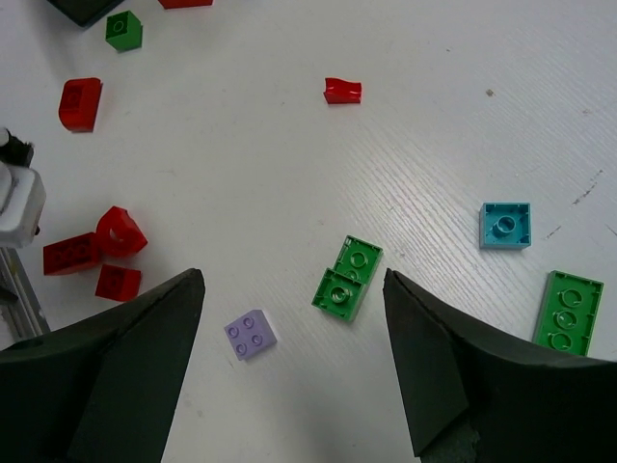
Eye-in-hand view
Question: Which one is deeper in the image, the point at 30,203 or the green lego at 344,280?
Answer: The green lego at 344,280.

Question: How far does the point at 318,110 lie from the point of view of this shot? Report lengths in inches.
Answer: 14.2 inches.

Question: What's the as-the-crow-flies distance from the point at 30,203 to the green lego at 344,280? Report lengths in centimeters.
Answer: 21.2 centimeters.

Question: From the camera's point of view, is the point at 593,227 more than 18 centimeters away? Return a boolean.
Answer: True

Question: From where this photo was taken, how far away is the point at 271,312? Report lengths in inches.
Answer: 13.2 inches.

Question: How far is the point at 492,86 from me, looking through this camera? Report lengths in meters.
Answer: 0.319 meters.

